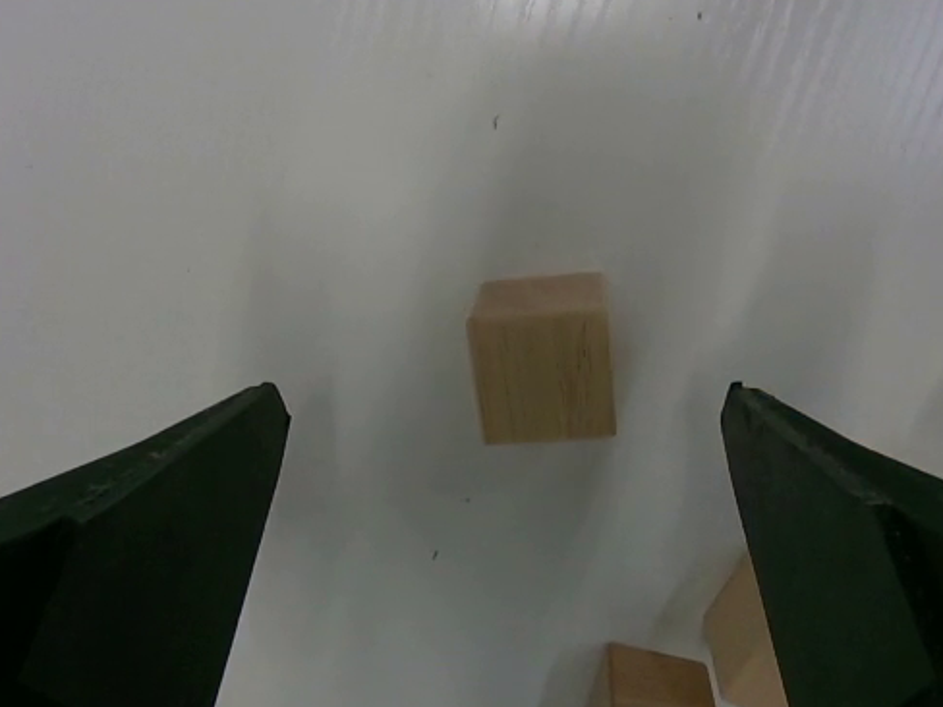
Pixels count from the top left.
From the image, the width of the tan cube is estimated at 29 mm.
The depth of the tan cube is 158 mm.
